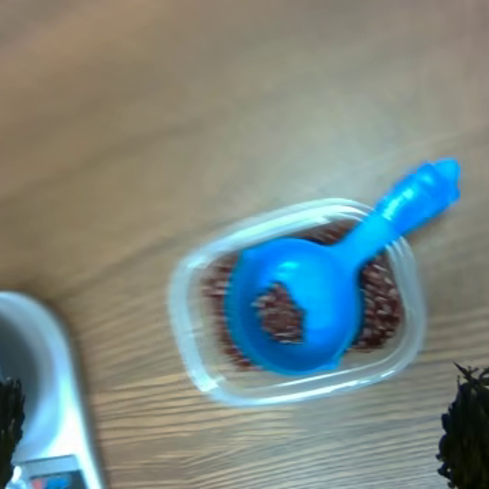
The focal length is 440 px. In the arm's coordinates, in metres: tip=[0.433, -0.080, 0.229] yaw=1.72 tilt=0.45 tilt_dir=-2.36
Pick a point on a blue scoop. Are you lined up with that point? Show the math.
Blue scoop: pixel (317, 269)
Going straight down, the gripper lands at: (326, 275)
Offset right in the image ≈ -0.008 m
Offset up in the image ≈ 0.002 m
Image right, in the arm's axes = (cos(yaw), sin(yaw)) = (cos(1.72), sin(1.72)) = (-0.149, 0.989)
Image up, in the arm's axes = (-sin(yaw), cos(yaw)) = (-0.989, -0.149)
Move = offset right × image right + offset up × image up = -0.008 × (-0.149, 0.989) + 0.002 × (-0.989, -0.149) = (-0.001, -0.008) m
Goal = tip + move = (0.433, -0.080) + (-0.001, -0.008) = (0.432, -0.088) m
Length of the move = √((-0.001)² + (-0.008)²) = 0.008 m
Lined up (within 0.02 m)? 0.008 < 0.02, so yes
